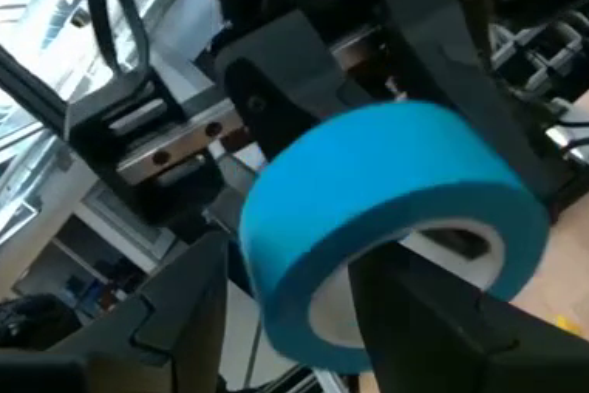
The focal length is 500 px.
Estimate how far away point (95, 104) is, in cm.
15.8
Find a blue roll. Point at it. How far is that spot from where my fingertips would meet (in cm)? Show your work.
Where the fingertips would meet: pixel (286, 248), depth ≈ 10.9 cm
Blue roll: pixel (388, 174), depth ≈ 9.1 cm
Ahead = object depth − fingertip depth = 9.1 − 10.9 = -1.8 cm
Right of the fingertips ≈ 1.7 cm
Down from the fingertips ≈ -1.6 cm
Distance = √(ahead² + right² + down²) = √((-1.8)² + 1.7² + (-1.6)²) = 2.9 cm
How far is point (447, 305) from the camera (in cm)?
6.9
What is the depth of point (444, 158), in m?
0.09
